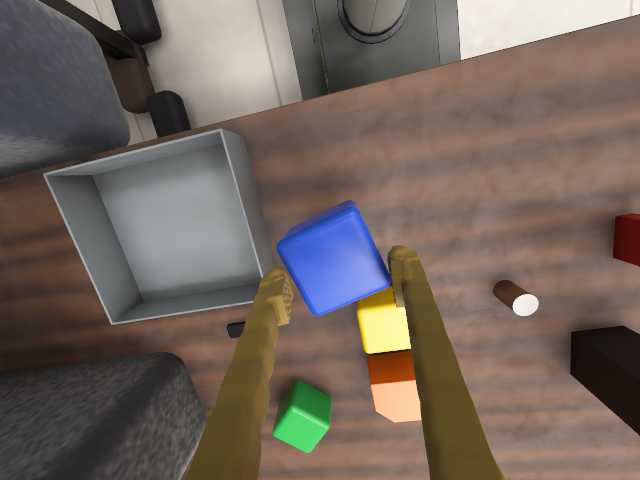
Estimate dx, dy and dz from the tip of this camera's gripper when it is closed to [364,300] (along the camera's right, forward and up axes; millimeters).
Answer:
(39, 128, -47)

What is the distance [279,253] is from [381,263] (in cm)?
6.6

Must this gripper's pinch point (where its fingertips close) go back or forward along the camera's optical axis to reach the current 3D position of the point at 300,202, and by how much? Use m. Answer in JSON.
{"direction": "forward", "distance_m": 0.136}

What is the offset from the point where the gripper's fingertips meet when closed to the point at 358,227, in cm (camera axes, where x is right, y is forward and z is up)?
(1.1, -1.4, 3.1)

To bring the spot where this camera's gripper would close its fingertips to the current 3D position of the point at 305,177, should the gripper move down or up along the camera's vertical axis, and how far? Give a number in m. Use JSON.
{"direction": "up", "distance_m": 0.096}

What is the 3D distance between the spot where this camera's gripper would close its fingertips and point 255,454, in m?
0.113

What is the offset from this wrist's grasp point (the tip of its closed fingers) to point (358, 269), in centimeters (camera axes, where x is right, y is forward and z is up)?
(1.2, -0.8, 0.4)

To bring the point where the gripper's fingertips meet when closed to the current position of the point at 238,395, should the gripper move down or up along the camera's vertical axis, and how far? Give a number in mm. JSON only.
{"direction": "down", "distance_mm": 24}

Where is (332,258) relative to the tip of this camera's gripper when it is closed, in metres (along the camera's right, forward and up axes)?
(-0.005, -0.008, 0.011)

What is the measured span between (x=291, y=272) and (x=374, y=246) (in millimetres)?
56

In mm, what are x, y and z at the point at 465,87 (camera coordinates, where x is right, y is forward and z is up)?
(149, 264, 156)

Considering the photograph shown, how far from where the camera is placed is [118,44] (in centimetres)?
86.4

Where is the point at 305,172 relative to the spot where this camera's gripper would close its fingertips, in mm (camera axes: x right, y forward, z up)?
(-29, 126, 101)

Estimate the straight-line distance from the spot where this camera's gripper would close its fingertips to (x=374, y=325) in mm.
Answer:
143

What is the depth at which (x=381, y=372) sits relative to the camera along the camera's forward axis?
0.321 m

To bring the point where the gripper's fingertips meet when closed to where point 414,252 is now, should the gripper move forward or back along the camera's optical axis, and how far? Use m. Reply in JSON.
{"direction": "back", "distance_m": 0.018}

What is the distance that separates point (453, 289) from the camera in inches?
12.60

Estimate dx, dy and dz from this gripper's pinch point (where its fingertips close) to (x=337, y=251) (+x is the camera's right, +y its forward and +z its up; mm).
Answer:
(-2, -9, 16)

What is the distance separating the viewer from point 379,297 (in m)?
0.299

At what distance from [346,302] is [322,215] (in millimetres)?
62
